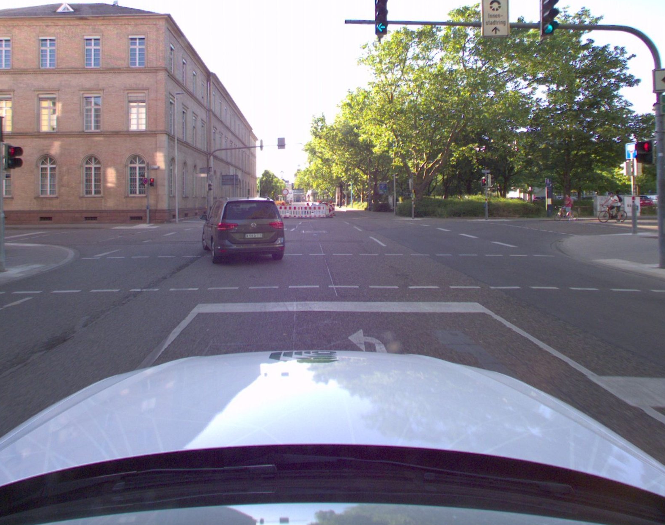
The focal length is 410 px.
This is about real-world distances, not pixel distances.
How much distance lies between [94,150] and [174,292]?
2342 cm

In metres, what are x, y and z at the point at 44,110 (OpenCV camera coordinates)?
(-19.53, -9.96, 24.88)

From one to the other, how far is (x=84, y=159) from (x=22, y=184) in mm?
4348

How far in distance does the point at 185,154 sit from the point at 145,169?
3.31 meters

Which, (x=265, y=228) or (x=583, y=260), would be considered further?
(x=583, y=260)

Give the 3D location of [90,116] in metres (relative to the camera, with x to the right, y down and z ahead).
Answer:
(-16.08, -9.48, 24.74)

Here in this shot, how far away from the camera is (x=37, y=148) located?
24.5 meters

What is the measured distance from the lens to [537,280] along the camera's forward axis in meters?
8.11

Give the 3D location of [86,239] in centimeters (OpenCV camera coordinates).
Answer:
(-1044, -96, 1653)

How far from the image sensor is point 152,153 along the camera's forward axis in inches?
994

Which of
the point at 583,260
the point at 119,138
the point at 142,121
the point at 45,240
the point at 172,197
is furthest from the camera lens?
the point at 142,121

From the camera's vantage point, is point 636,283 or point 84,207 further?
point 84,207

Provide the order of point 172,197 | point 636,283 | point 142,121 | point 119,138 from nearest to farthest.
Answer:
point 636,283 < point 119,138 < point 172,197 < point 142,121

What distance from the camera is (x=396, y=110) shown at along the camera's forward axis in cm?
2873

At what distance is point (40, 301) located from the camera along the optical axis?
631cm

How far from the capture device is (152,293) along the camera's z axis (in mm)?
6844

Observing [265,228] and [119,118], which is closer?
[265,228]

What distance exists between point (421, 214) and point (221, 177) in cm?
2223

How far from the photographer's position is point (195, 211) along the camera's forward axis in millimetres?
33098

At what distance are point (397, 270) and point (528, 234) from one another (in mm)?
10927

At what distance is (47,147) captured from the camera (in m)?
24.6

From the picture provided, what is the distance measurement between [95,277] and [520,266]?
30.4 ft

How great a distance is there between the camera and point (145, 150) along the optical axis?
2515cm
